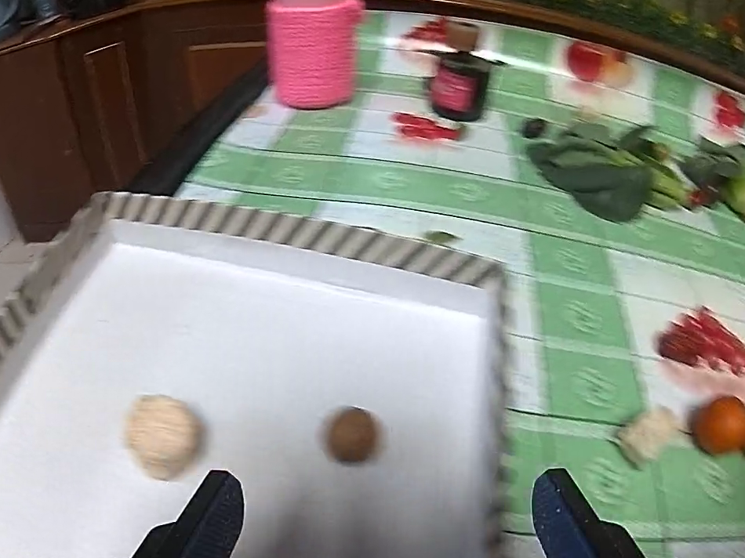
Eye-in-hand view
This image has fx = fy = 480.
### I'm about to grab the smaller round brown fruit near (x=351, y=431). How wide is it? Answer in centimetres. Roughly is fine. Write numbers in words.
two centimetres

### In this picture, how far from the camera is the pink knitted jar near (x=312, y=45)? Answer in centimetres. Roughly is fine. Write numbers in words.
thirty-five centimetres

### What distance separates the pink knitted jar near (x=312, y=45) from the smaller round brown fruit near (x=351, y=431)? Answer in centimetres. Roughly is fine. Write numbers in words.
thirty-three centimetres

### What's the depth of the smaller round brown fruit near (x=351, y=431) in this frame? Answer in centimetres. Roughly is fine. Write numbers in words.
eighteen centimetres

